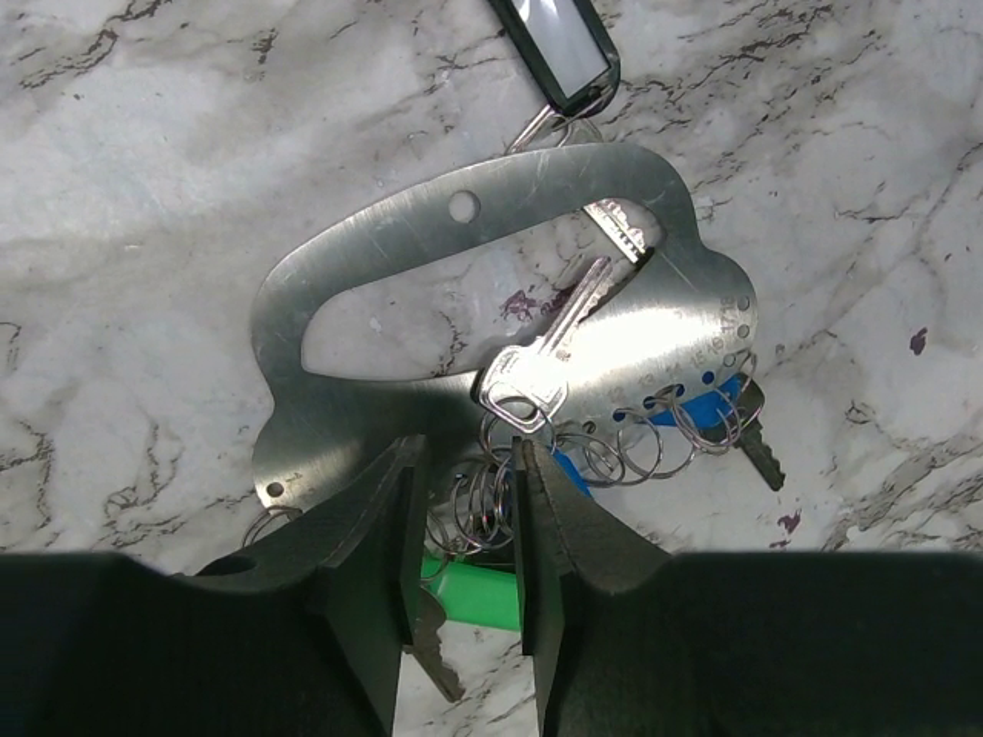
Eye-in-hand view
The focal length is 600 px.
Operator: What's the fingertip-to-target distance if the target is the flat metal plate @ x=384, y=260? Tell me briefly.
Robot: About 5.3 cm from the flat metal plate @ x=384, y=260.
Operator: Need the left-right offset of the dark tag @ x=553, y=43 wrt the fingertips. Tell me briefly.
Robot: Around 2.1 cm right.
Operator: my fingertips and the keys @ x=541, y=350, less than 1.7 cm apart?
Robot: Nope
